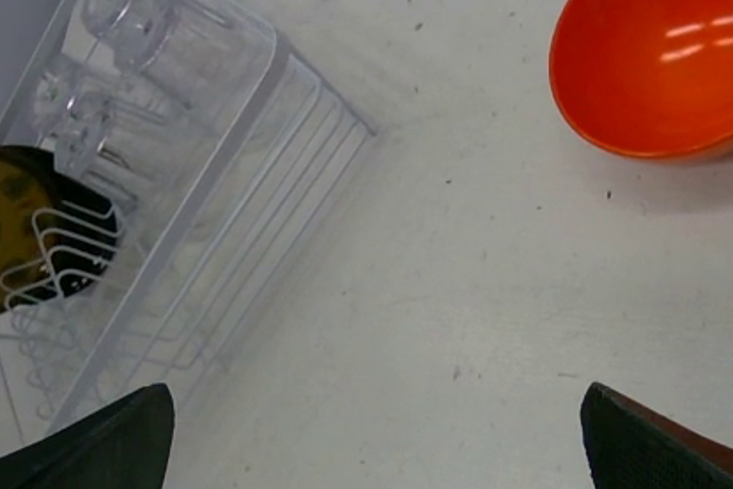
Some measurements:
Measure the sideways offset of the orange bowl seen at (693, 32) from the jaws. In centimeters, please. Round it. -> I'd say 14 cm right.
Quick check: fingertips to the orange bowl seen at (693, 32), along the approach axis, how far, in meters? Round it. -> Around 0.20 m forward.
